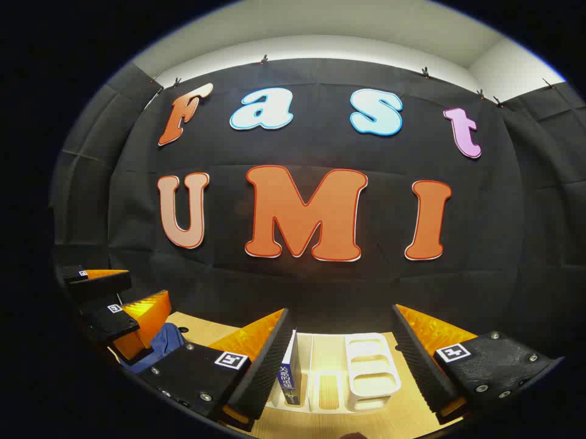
### At what distance from the camera does pixel [469, 238] appear?
About 48.0 centimetres.

### At what distance from the camera does pixel [191, 209] appear?
About 62.9 centimetres.

### At what distance from the camera does pixel [337, 255] appear?
About 56.2 centimetres.

### At what distance from the camera does pixel [314, 203] appear?
About 55.5 centimetres.

### At what distance from the camera does pixel [356, 142] appear?
About 53.9 centimetres.

### At what distance from the camera does pixel [491, 167] appear?
About 44.0 centimetres.

### Measure how far pixel [314, 203] and pixel [191, 209] are from each other.
About 43.1 centimetres.

